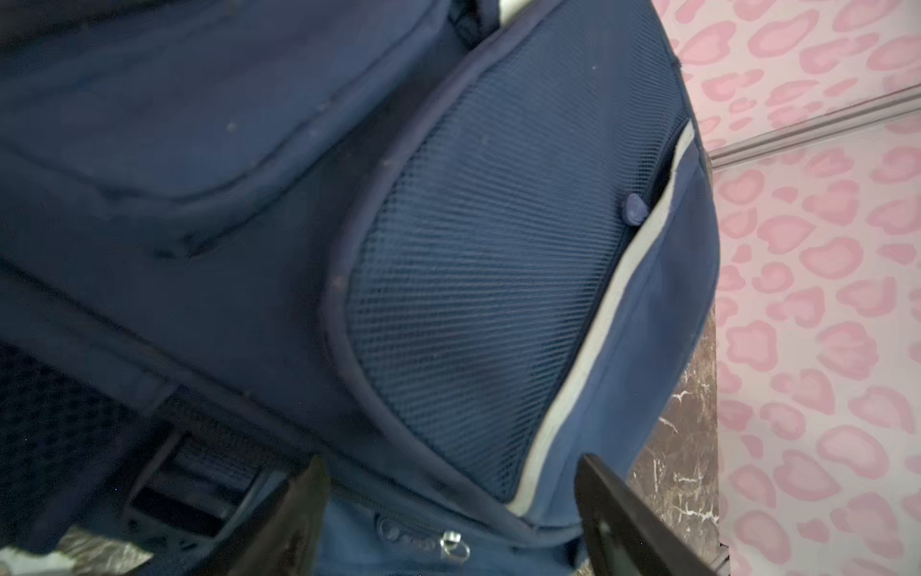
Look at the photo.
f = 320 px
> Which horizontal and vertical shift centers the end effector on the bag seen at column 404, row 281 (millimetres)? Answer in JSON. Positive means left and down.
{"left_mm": 10, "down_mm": -52}
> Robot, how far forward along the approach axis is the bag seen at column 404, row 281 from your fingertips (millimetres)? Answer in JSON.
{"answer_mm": 14}
